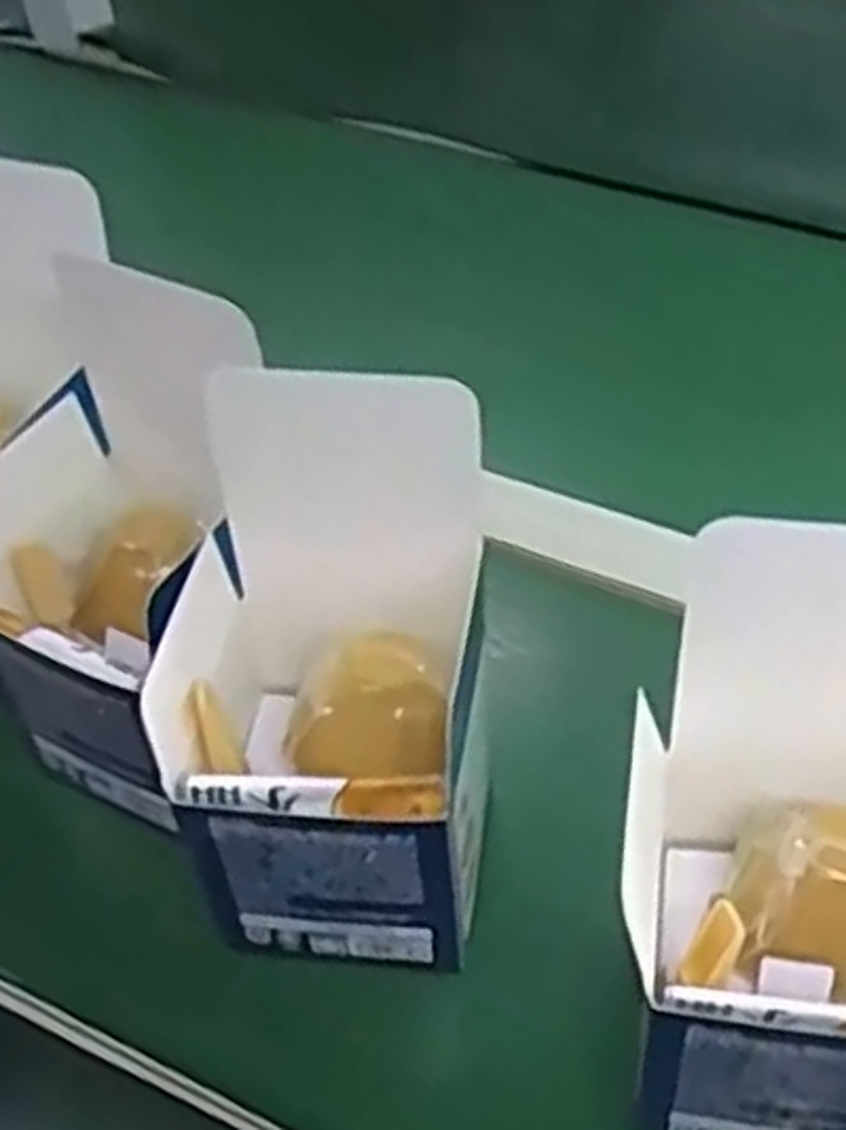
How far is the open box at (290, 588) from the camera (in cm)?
40.5
